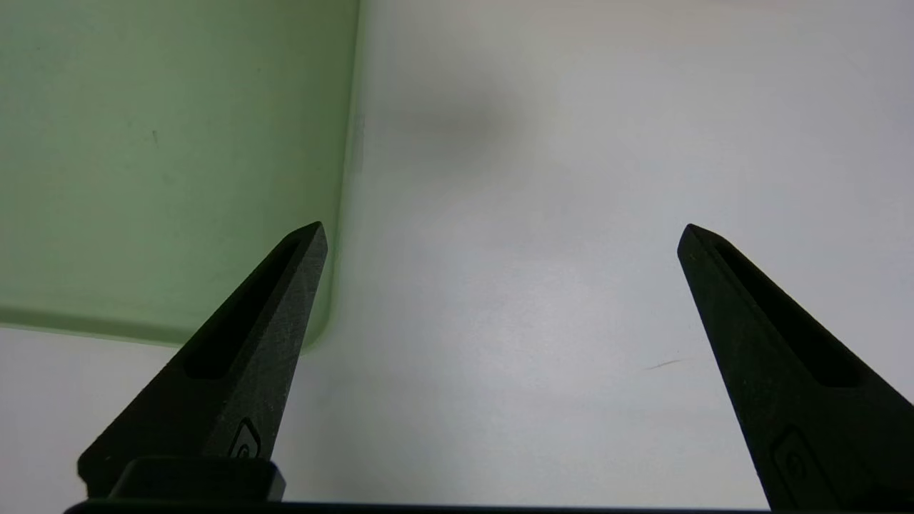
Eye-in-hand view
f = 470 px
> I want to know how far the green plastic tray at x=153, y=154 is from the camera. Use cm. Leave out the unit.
25.3
